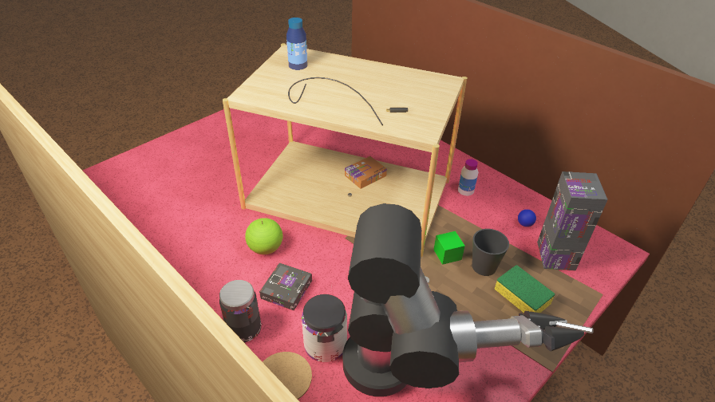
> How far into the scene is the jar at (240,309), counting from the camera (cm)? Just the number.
95.7
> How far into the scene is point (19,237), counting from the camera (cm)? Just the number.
210.3
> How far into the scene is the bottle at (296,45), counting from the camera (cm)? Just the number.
116.6
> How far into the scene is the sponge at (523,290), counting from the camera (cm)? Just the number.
108.8
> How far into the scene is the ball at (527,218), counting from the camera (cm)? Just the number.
125.3
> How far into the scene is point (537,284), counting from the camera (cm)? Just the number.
110.1
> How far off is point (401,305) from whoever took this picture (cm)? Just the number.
77.0
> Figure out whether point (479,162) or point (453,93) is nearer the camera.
point (453,93)
